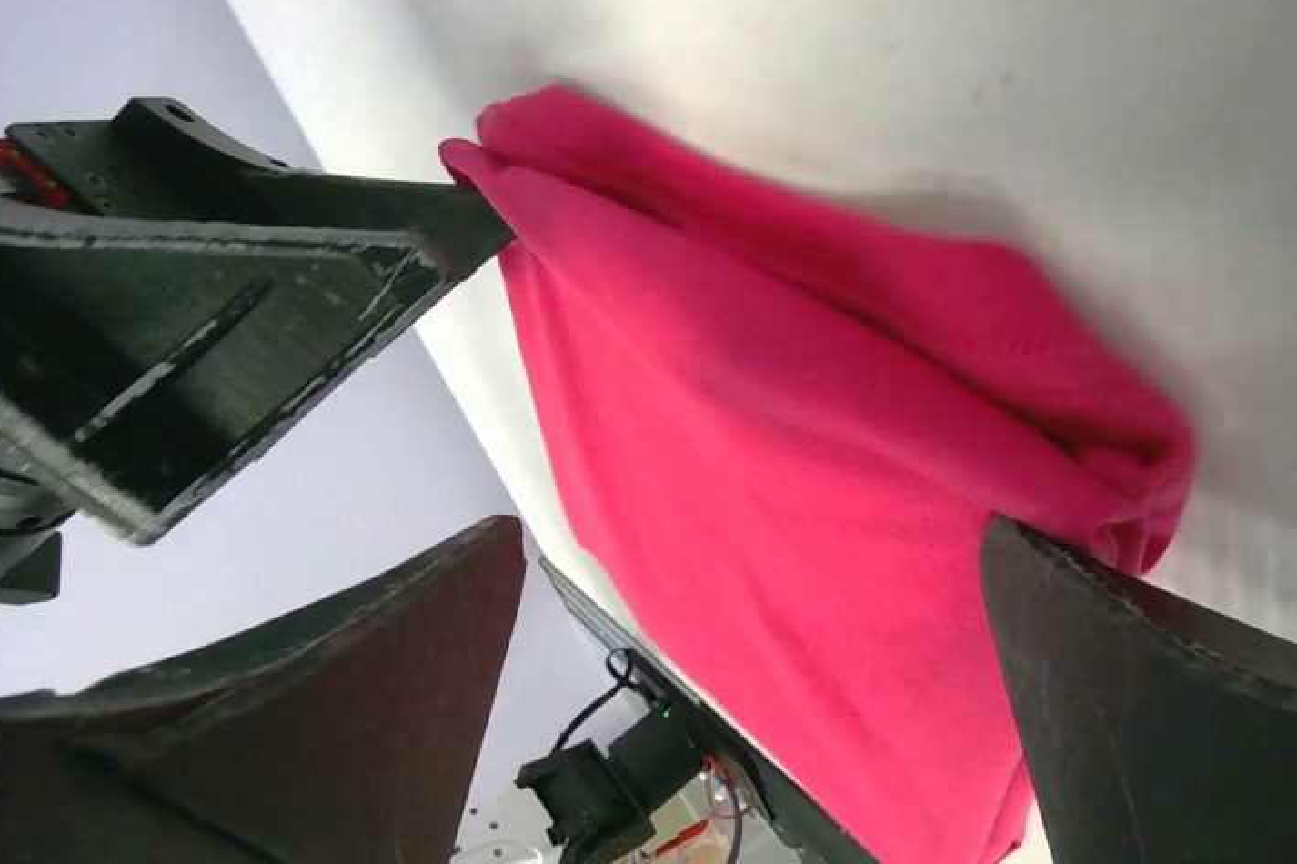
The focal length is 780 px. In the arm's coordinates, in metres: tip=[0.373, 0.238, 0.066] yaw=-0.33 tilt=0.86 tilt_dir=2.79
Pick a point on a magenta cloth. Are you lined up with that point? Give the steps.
Magenta cloth: at (824, 382)
Going straight down, the gripper lands at: (859, 442)
Gap right in the image ≈ -0.011 m
Gap up in the image ≈ 0.008 m
Image right, in the arm's axes = (cos(yaw), sin(yaw)) = (cos(-0.33), sin(-0.33)) = (0.946, -0.324)
Image up, in the arm's axes = (-sin(yaw), cos(yaw)) = (0.324, 0.946)
Move = gap right × image right + gap up × image up = -0.011 × (0.946, -0.324) + 0.008 × (0.324, 0.946) = (-0.008, 0.011) m
New position = tip + move = (0.373, 0.238) + (-0.008, 0.011) = (0.365, 0.249) m
Distance to move = √((-0.008)² + 0.011²) = 0.014 m
Lined up (within 0.02 m)? 0.014 < 0.02, so yes
